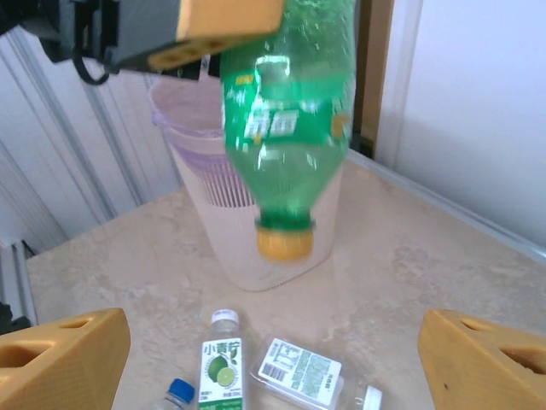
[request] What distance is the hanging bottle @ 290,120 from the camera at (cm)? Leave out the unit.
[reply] 13.9
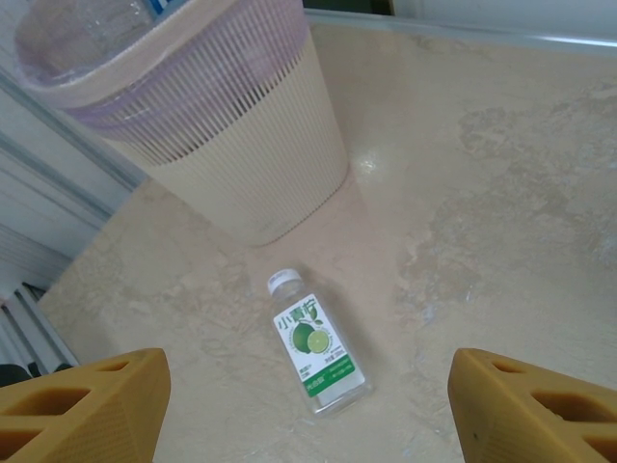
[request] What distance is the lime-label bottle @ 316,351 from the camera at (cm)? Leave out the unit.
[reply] 37.8
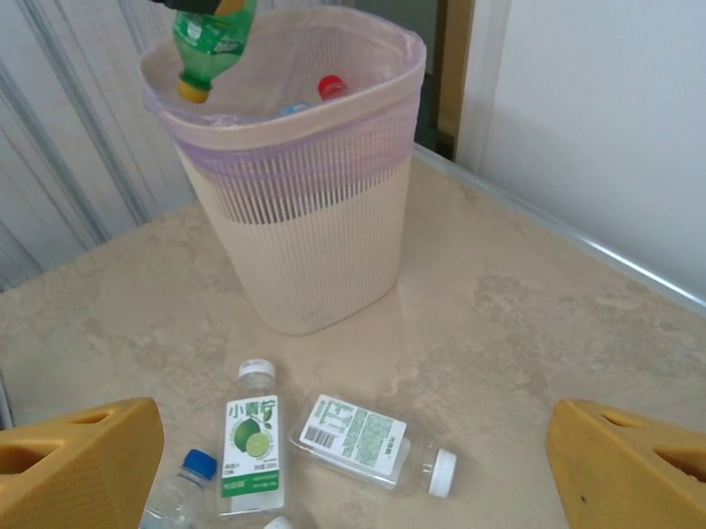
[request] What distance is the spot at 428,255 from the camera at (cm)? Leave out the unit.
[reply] 63.4
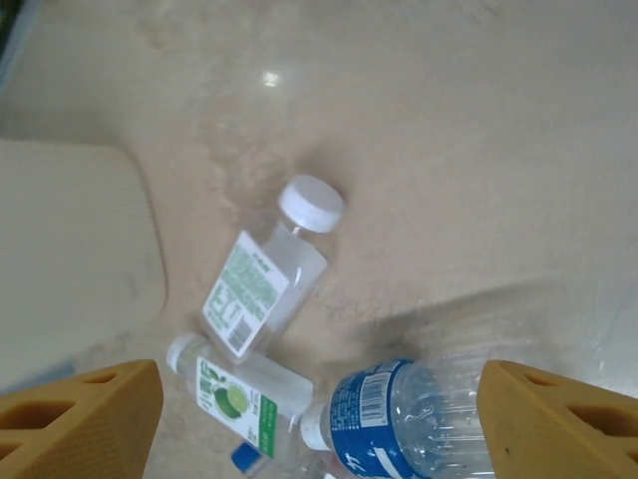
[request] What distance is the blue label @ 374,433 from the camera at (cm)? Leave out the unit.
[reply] 21.2
